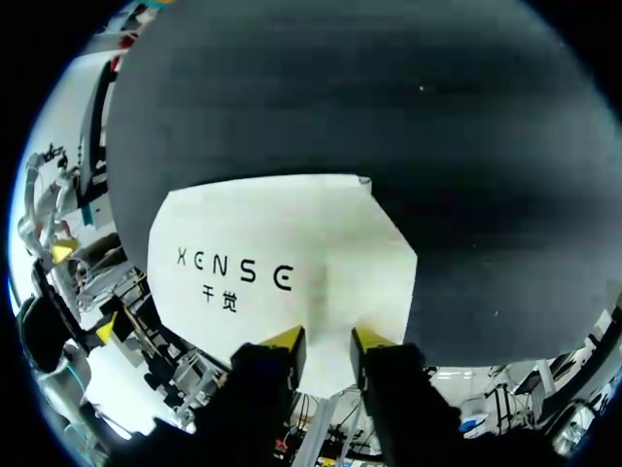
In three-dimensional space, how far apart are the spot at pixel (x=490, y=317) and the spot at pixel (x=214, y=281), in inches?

10.5 inches

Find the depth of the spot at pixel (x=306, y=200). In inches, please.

4.7 inches

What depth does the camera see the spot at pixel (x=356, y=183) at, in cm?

10.9 centimeters

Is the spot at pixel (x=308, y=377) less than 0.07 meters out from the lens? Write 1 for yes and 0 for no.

0

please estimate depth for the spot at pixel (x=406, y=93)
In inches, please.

4.1 inches

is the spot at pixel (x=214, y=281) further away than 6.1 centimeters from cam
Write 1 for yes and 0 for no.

1

